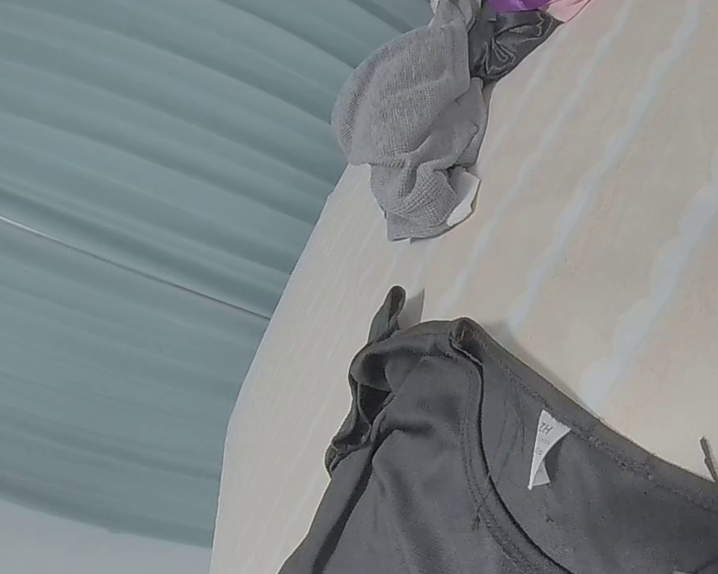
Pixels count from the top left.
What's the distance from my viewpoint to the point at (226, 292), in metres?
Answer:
1.699 metres
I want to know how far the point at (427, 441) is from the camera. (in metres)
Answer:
0.241 metres
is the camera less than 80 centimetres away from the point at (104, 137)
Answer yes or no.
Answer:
no
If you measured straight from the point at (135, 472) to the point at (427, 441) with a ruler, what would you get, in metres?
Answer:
2.330 metres
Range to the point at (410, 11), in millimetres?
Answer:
1409 millimetres
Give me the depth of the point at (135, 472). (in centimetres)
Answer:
201.9 centimetres
